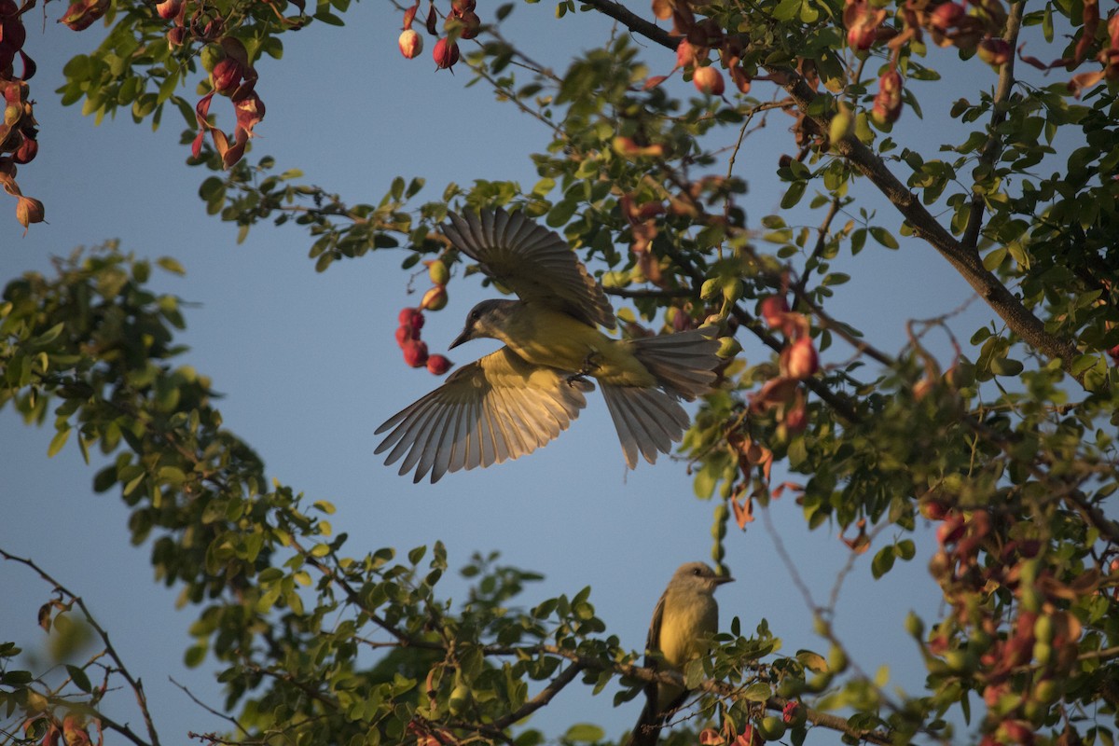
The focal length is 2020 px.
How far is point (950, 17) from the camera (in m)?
4.215
